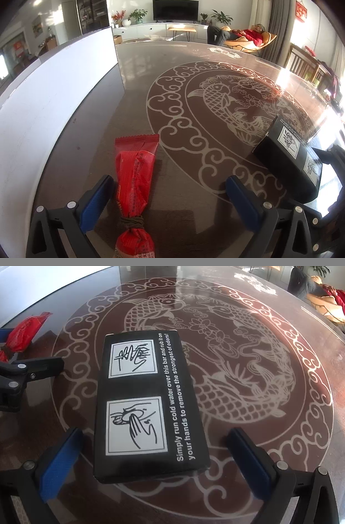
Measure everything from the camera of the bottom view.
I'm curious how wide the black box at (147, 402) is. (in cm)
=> 6.0 centimeters
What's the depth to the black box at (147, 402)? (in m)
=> 0.100 meters
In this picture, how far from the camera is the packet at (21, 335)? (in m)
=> 0.141 meters
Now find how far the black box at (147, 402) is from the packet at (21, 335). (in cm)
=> 15.9 centimeters
